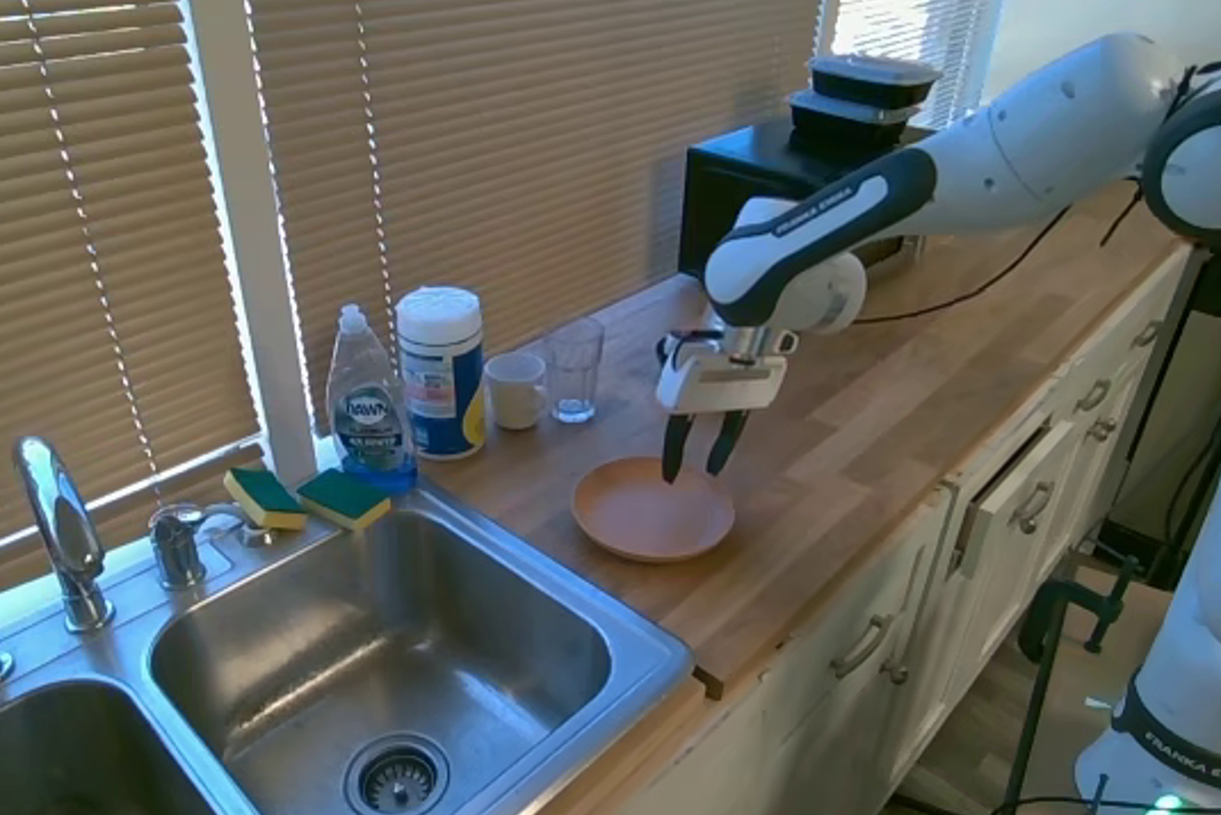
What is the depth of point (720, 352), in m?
1.039
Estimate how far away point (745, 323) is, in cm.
90.9
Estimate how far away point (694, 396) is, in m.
1.038
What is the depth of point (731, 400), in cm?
108.8
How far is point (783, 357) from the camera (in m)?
1.105
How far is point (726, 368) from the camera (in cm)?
106.1
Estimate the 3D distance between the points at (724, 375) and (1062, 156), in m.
0.430
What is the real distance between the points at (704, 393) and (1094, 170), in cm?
44.6
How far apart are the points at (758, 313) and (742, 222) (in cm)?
16.0
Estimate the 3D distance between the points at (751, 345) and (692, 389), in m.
0.083
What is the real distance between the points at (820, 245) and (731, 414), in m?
0.339
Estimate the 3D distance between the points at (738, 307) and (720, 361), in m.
0.151
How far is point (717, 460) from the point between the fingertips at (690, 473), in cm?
4.4
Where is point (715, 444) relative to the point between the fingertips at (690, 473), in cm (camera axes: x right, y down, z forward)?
3.5, -3.6, 1.9
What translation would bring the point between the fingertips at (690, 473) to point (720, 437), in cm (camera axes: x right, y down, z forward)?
4.0, -4.5, 1.3
